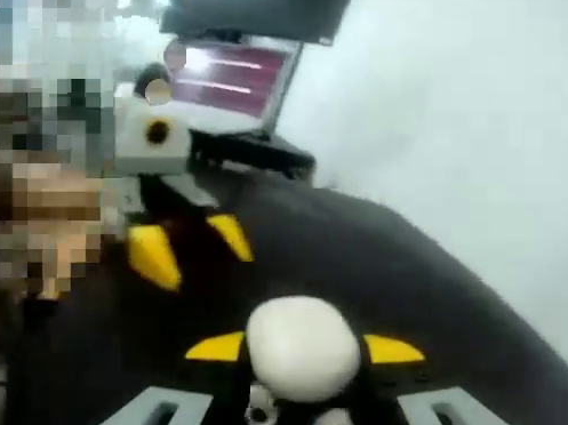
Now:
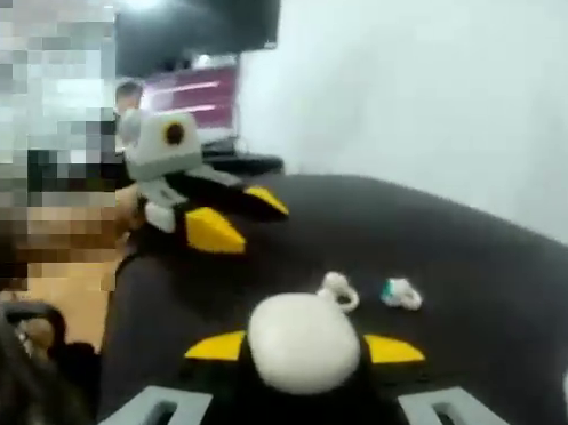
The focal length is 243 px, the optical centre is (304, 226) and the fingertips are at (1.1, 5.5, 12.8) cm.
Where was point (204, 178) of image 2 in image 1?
[174, 190]
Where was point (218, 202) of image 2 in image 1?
[177, 222]
